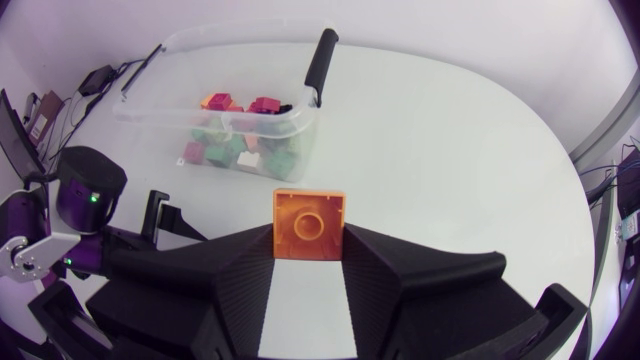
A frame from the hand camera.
[INFO] the orange brick camera distance: 9.9 centimeters
[INFO] estimated width of the orange brick: 3.2 centimeters
